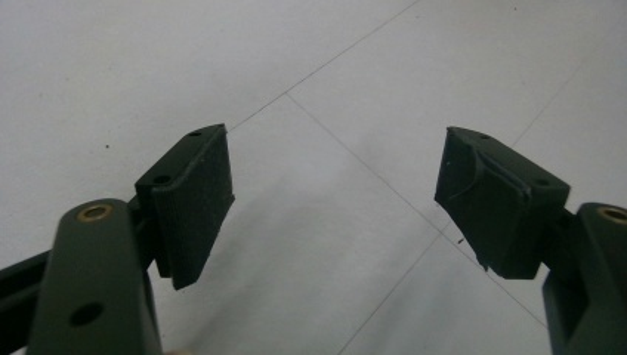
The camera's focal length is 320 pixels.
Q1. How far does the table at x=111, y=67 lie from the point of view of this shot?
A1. 5.9 in

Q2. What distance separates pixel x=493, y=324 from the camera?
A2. 4.6 in

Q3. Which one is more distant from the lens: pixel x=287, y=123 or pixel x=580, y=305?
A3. pixel x=287, y=123

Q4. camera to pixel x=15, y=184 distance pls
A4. 4.8 in

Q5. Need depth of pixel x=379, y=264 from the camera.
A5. 4.8 in

